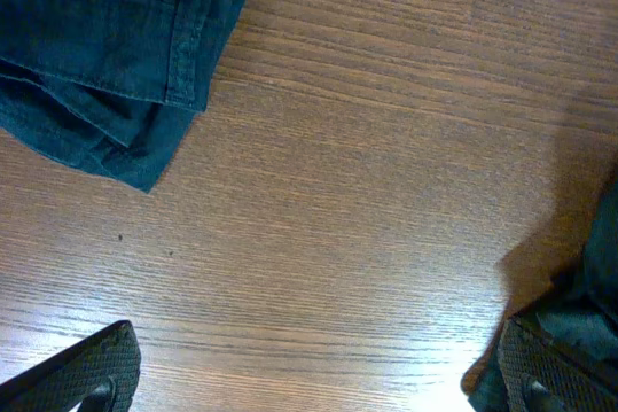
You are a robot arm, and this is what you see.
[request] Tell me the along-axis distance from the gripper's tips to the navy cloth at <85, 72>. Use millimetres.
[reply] 98
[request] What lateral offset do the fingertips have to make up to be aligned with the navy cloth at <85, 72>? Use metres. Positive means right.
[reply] -0.102
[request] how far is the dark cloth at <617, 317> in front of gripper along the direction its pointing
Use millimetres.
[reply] 91
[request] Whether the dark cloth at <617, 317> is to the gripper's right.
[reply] Yes.
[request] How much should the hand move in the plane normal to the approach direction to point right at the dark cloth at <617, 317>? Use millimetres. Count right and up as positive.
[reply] (170, -77)
